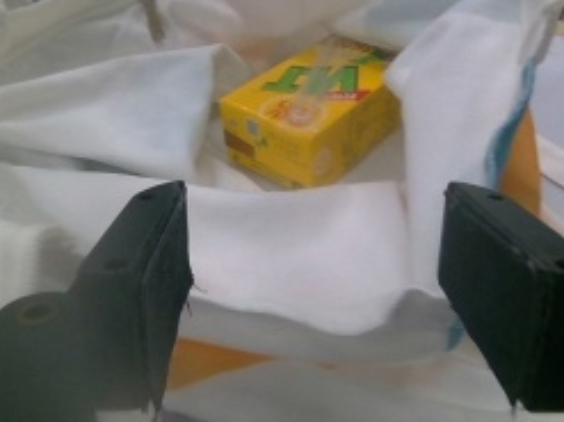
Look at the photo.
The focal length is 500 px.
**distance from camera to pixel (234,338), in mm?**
151

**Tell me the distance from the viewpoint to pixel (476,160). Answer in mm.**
178

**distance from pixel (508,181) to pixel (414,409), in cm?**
9.5

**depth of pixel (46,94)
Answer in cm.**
26.2

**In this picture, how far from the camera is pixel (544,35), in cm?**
16.6

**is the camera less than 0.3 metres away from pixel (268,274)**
yes

